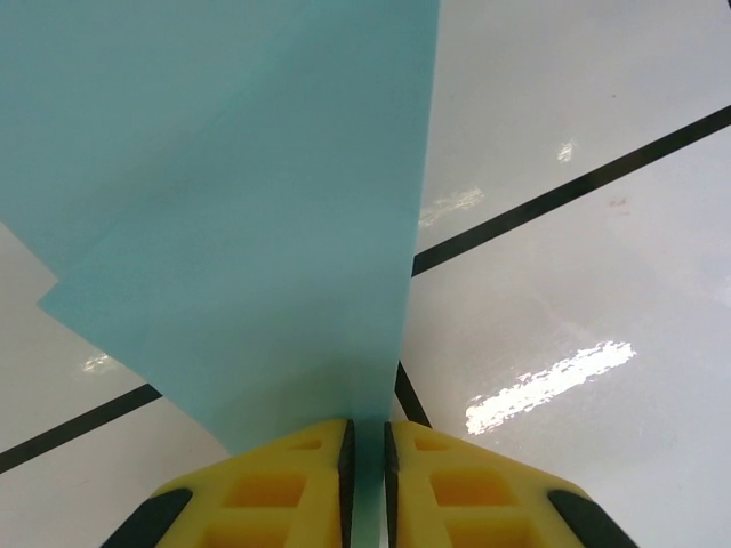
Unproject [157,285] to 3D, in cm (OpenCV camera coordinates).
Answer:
(-4.3, 0.2, 9.3)

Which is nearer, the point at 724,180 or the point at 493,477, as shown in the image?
the point at 493,477

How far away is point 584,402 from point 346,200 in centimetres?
7.0

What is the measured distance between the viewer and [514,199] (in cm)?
9.7

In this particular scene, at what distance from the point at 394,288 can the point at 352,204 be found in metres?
0.019

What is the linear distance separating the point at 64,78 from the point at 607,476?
0.473 feet

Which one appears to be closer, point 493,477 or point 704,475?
point 493,477

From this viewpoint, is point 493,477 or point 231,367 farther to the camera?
point 231,367

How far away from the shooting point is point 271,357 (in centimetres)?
9.5

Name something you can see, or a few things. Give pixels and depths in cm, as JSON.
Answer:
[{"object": "paper", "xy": [229, 206], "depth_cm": 9.2}]

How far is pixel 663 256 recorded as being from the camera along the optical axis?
10.0 centimetres

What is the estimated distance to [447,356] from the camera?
0.099m

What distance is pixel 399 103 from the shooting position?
9.2cm

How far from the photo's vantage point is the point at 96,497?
0.098m

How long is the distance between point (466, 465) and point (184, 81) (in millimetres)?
88

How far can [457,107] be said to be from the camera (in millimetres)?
95

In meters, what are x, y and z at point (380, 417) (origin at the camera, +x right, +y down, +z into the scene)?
(0.004, 0.030, 0.097)

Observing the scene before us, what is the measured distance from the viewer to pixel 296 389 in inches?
3.77
